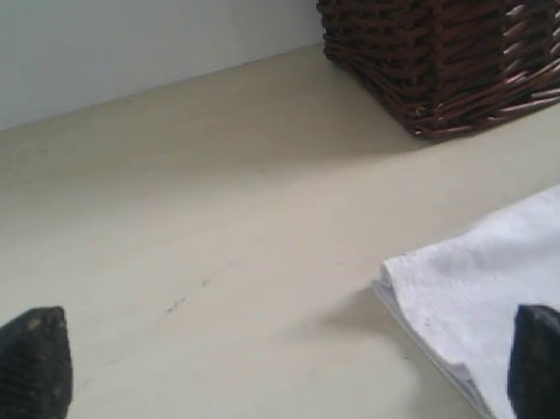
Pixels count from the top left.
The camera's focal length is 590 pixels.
In this photo, of the point at (111, 208) and the point at (162, 142), the one closer to the camera is the point at (111, 208).
As far as I can tell, the point at (105, 195) is 50.1 cm from the camera.
The depth at the point at (354, 285) is 35.8 cm.
The point at (537, 376) has a depth from the camera of 10.8 cm.
The point at (280, 54) is at a depth of 67.3 cm.
From the lens, the point at (50, 0) is about 58.6 cm away.
The straight-line distance between the point at (537, 376) and the point at (354, 285) is 25.0 cm.
Going straight from the point at (50, 0) to the point at (105, 195) covers 22.8 cm.
